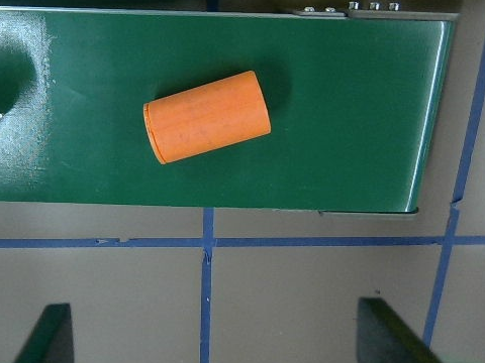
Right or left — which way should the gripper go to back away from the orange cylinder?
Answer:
Left
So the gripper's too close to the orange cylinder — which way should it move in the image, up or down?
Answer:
Down
